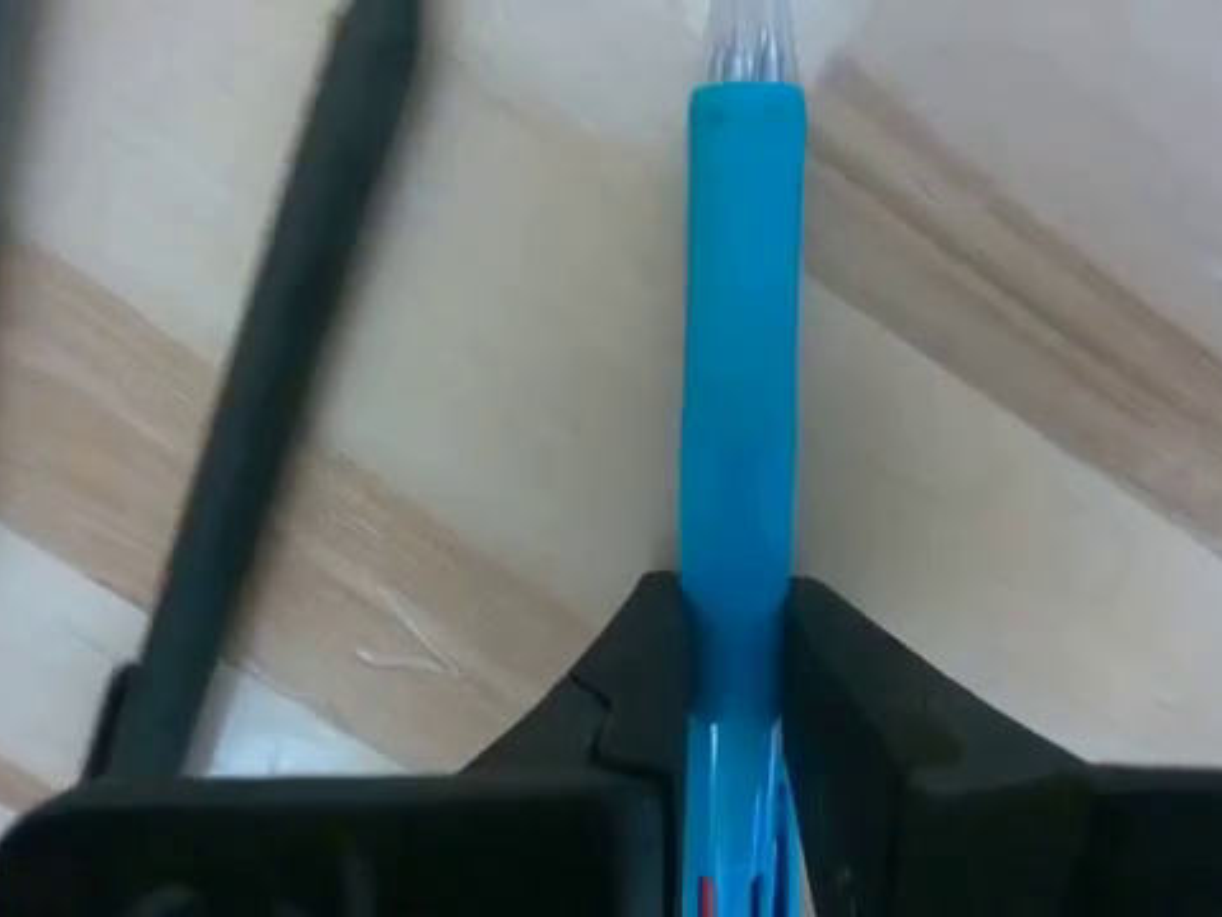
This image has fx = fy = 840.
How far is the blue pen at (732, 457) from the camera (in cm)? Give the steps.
Physical size ≈ 1.3 cm
Opposite edges: (681, 457), (795, 459)
Apparent size = √((795 - 681)² + (459 - 457)²) = 114 px
Depth = focal length · physical size / apparent size = 840 · 1.3 / 114 = 9.6 cm
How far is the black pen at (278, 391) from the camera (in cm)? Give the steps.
Physical size ≈ 1.0 cm
Opposite edges: (226, 374), (309, 401)
Apparent size = √((309 - 226)² + (401 - 374)²) = 87 px
Depth = focal length · physical size / apparent size = 840 · 1.0 / 87 = 9.7 cm
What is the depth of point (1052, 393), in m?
0.10
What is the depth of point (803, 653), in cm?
8.3
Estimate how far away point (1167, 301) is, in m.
0.10
